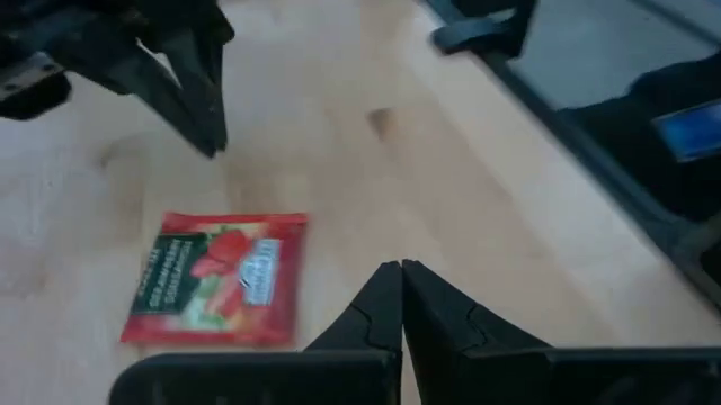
(1) Along the viewing direction, how far away is point 423,177? (Unit: cm) Round it. Digits only.
Solution: 20
(2) Estimate the camera's range to point 493,258. (Unit: cm) Round it. Digits only.
Solution: 17
(3) Work out how far point 683,230 is from the camera's viewpoint. (Unit: cm) Round it. Digits only.
Solution: 16
(4) Please estimate how far point 435,286 lies from point 423,177. (Unit: cm) Round it. Digits only.
Solution: 12
